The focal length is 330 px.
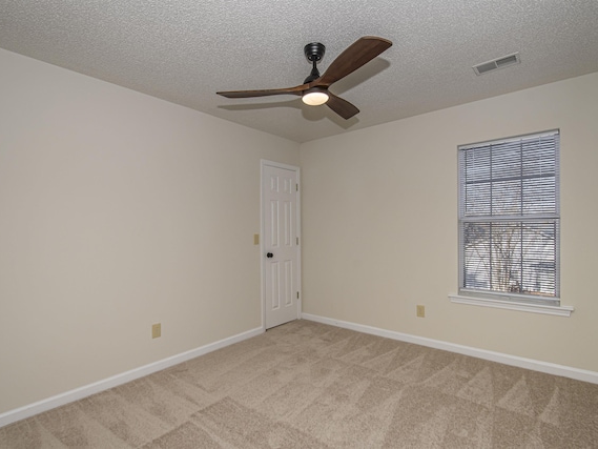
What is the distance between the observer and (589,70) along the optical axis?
2609 millimetres

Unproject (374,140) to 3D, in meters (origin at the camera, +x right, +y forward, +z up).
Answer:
(0.92, 4.01, 1.01)

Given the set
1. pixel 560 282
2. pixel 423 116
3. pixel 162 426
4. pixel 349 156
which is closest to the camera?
pixel 162 426

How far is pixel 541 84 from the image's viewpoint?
9.38 ft

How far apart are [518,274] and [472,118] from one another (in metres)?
1.57

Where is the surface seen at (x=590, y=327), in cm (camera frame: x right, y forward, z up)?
(239, 270, -84)

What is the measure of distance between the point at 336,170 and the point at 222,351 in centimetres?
258

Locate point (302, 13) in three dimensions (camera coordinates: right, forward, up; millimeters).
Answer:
(19, 1892, 1199)

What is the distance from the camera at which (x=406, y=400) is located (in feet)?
8.21

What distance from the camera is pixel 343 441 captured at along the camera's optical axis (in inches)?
80.7

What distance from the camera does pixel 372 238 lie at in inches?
159

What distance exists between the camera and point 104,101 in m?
2.79

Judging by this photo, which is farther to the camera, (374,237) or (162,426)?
(374,237)

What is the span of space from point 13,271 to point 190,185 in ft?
5.16

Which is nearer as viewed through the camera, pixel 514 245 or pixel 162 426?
pixel 162 426

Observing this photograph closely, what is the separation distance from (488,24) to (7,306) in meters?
3.63

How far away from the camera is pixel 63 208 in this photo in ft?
8.43

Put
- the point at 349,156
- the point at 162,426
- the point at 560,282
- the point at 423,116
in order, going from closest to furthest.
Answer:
the point at 162,426 < the point at 560,282 < the point at 423,116 < the point at 349,156

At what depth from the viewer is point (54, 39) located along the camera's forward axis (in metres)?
2.17

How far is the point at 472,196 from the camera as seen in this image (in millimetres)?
3343

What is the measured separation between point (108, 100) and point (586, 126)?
396 cm

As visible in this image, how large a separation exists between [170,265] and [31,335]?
115 cm

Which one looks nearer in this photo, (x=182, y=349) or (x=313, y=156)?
(x=182, y=349)
